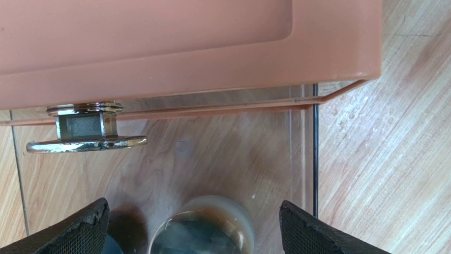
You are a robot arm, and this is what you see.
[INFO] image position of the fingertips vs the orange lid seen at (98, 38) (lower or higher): Lower.
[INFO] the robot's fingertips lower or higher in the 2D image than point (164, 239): Higher.
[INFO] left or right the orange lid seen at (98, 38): Left.
